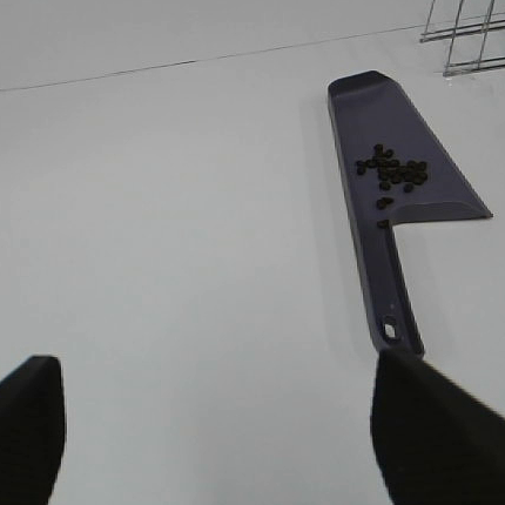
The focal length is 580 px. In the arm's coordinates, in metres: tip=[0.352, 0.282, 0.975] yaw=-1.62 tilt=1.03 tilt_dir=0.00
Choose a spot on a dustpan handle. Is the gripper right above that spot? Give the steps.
Dustpan handle: pixel (390, 302)
Spot straight below the gripper: below the image
Error right in the image ≈ 0.114 m
Error up in the image ≈ 0.173 m
Image right, in the arm's axes = (cos(yaw), sin(yaw)) = (cos(-1.62), sin(-1.62)) = (-0.049, -0.999)
Image up, in the arm's axes = (-sin(yaw), cos(yaw)) = (0.999, -0.049)
Move = error right × image right + error up × image up = 0.114 × (-0.049, -0.999) + 0.173 × (0.999, -0.049) = (0.167, -0.122) m
New position = tip + move = (0.352, 0.282) + (0.167, -0.122) = (0.519, 0.160) m
Length of the move = √(0.167² + (-0.122)²) = 0.207 m
Lined up (within 0.02 m)? 0.207 ≥ 0.02, so no
